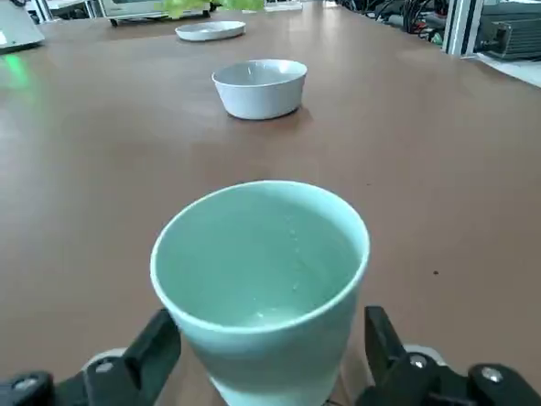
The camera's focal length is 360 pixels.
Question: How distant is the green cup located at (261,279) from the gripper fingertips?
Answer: 2.1cm

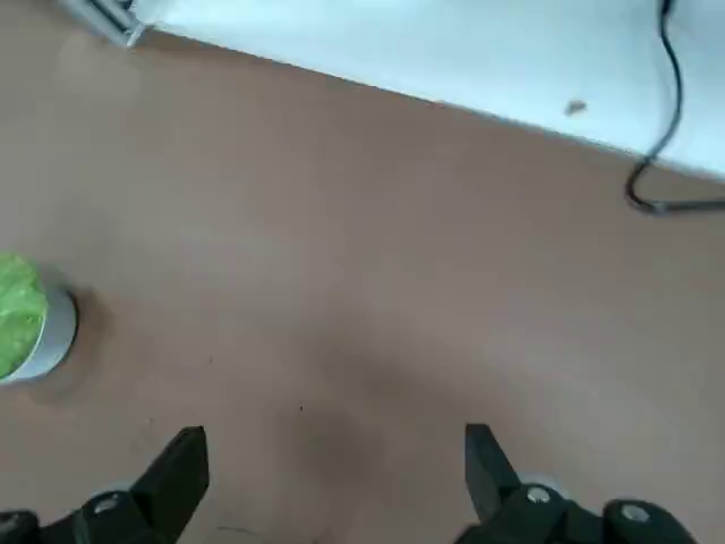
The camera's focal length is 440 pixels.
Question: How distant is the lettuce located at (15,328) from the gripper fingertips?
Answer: 43.4cm

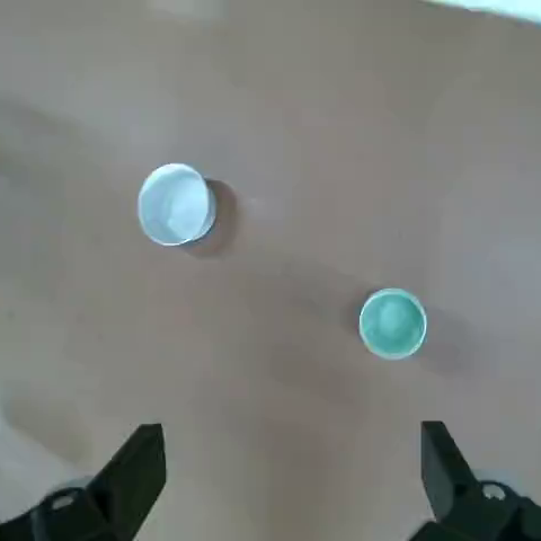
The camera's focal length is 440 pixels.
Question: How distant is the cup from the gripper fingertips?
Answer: 41.5cm

